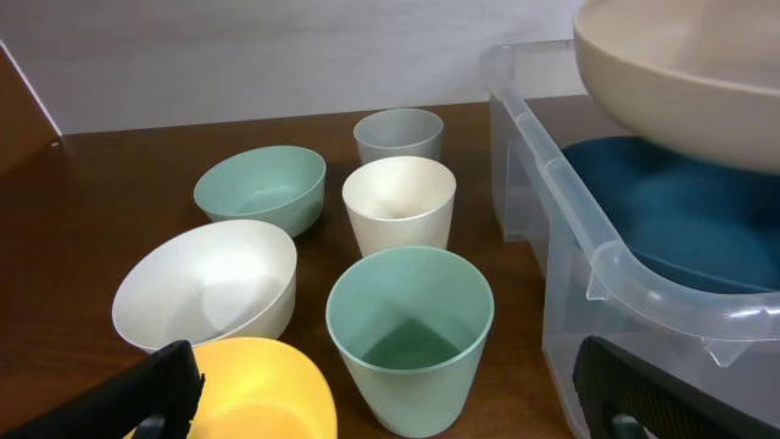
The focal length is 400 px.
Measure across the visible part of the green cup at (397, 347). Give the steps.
True span ~ 9.1 cm
Edges: (376, 416), (430, 247)
Span in the image = sqrt((430 - 376)**2 + (416 - 247)**2) = 177 px
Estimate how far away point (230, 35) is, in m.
0.54
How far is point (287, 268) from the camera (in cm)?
29.5
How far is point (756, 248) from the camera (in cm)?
28.1
